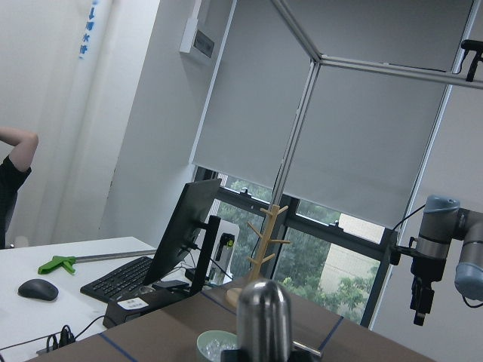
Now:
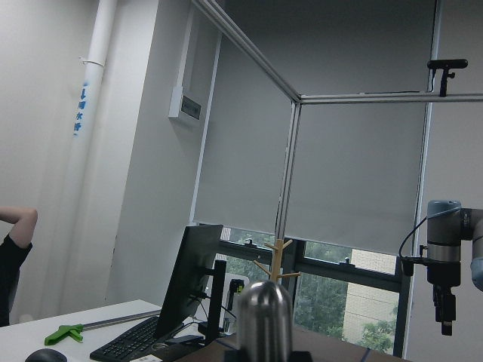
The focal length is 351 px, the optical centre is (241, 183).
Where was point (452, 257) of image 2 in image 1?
[439, 254]
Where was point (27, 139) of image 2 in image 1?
[30, 56]
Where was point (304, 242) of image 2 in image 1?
[298, 200]
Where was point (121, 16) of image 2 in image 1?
out of view
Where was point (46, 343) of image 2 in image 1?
[40, 272]
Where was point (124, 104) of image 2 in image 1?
[134, 32]
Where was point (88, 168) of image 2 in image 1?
[92, 96]
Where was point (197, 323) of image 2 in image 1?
[185, 269]
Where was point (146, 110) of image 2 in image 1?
[156, 42]
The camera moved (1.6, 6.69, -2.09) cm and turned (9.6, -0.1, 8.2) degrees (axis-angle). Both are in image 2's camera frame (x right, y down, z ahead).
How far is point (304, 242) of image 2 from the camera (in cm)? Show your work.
Match in image 1: (298, 200)
Lens distortion: small
With the camera's turn undone = (298, 200) rotated by (-9.6, 0.1, -8.2) degrees = (306, 251)
Shift in y = 251 - 242 = 9 px, too small to triangulate
Depth by eye ≈ 293.0 cm
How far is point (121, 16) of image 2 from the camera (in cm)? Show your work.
Match in image 1: out of view, so can't triangulate
Depth by eye ≈ 261.5 cm
